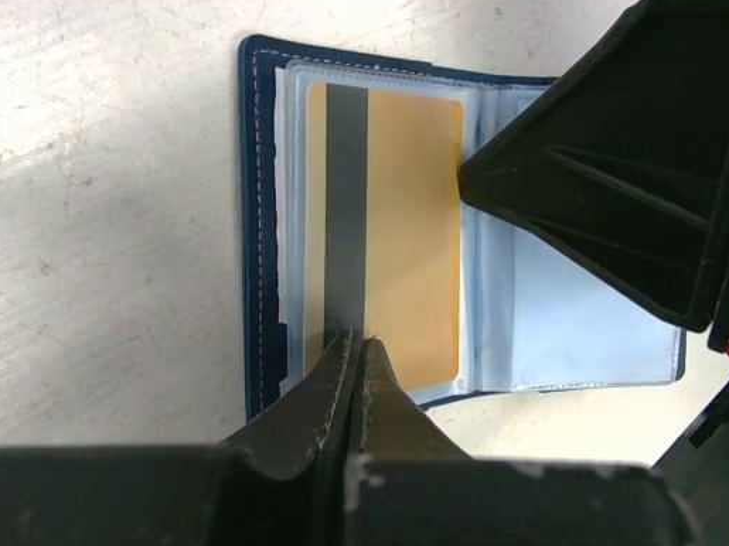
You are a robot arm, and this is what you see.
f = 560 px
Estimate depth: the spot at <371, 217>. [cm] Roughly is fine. 15 cm, roughly.
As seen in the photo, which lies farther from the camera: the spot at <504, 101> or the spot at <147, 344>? The spot at <504, 101> lies farther out.
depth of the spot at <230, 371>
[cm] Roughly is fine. I'd estimate 14 cm.
